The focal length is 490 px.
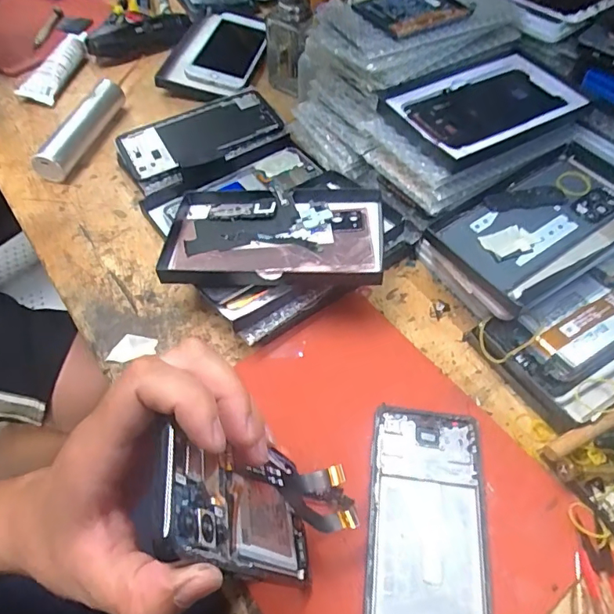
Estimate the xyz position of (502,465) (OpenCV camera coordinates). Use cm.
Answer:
(13.7, 11.1, 34.3)

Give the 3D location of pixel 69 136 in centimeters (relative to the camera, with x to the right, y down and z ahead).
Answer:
(-22.7, -16.3, 46.9)

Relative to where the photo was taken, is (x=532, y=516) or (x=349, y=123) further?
(x=349, y=123)

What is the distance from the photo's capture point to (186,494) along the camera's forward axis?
0.193 metres

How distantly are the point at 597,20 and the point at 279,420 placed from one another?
0.432m

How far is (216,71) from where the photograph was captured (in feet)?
1.943

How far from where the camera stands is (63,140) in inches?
18.52

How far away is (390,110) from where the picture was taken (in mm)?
403

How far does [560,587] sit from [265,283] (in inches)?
10.99

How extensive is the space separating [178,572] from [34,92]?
576 mm

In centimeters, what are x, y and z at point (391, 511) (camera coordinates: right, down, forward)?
(5.6, 13.5, 32.4)

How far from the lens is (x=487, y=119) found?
0.408 m

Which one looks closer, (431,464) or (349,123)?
(431,464)

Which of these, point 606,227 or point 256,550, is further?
point 606,227

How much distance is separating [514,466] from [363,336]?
0.473 feet

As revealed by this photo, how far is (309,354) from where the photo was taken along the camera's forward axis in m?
0.393

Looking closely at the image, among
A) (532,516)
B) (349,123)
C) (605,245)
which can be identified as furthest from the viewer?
(349,123)

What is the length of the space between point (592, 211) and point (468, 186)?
10.1 centimetres

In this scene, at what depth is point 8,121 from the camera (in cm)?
54.7

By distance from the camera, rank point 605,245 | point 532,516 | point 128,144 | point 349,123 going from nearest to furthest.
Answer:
point 532,516 → point 605,245 → point 349,123 → point 128,144

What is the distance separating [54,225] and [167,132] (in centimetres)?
14.6

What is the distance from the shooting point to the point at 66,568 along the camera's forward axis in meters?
0.203

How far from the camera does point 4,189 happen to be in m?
0.491
